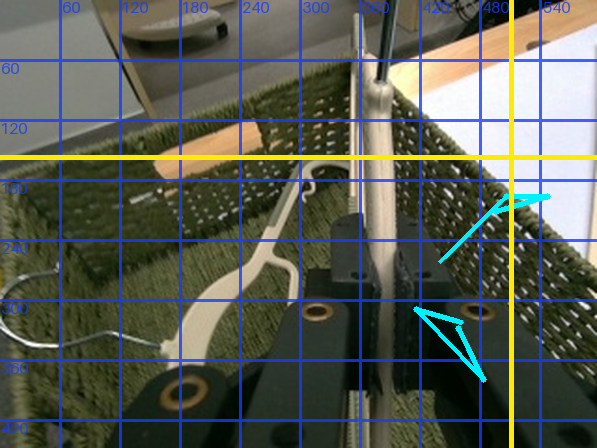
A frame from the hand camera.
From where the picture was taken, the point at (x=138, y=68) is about 1.712 m away.
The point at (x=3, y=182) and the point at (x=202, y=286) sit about 0.146 m from each other.
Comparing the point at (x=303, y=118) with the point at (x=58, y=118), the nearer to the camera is the point at (x=303, y=118).
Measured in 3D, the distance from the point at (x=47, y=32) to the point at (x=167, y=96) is 0.473 m.
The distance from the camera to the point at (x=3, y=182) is 0.258 m.
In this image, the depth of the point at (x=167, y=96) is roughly 1.572 m.
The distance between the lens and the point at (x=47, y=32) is 1.132 m.
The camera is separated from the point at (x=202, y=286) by 0.331 m.
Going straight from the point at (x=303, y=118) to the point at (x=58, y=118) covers 1.242 m.
